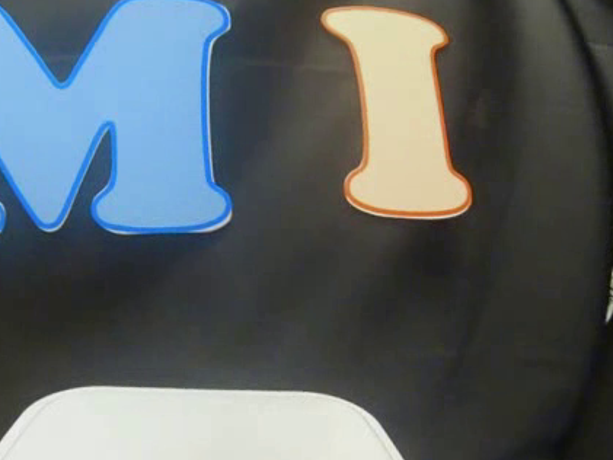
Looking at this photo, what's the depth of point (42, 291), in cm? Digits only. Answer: 40.1
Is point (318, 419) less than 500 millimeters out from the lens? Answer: Yes
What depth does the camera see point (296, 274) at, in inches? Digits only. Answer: 19.1
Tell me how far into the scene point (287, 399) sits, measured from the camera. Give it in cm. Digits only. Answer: 26.8
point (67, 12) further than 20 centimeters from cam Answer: Yes
